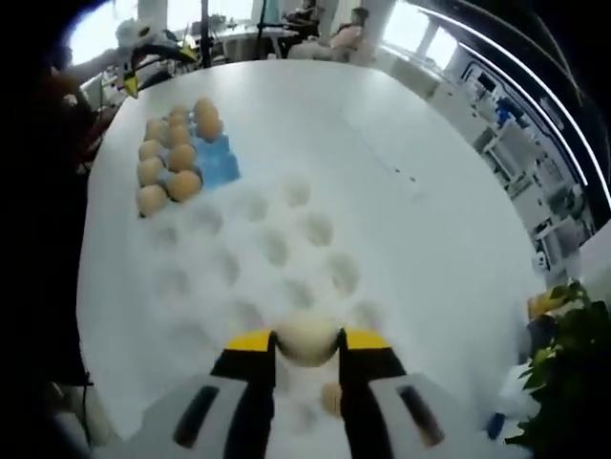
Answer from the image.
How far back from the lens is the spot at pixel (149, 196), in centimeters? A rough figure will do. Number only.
17

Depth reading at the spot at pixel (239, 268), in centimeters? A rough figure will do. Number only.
17

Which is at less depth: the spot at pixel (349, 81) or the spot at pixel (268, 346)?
spot at pixel (268, 346)

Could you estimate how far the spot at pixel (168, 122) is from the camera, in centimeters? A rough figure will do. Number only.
24

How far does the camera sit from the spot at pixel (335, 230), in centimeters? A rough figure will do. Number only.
22

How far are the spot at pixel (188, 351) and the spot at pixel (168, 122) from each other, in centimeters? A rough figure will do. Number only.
35

